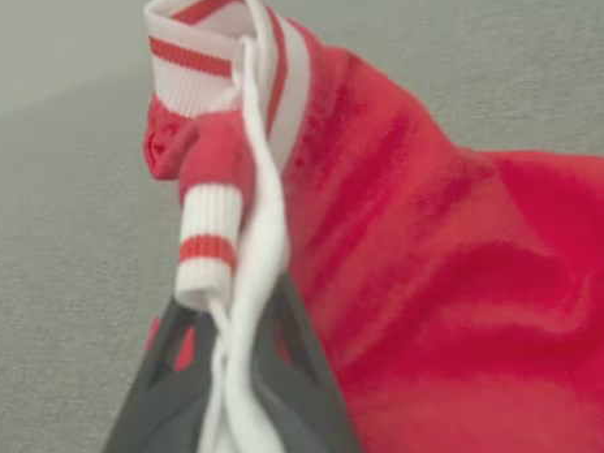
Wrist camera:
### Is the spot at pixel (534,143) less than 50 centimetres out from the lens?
Yes

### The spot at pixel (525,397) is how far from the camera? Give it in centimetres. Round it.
16 centimetres

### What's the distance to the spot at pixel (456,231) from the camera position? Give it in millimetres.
169 millimetres

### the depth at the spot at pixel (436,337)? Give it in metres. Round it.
0.17 metres

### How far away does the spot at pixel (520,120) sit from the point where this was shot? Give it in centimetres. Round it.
24 centimetres

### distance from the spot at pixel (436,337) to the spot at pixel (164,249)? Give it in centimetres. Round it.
15 centimetres

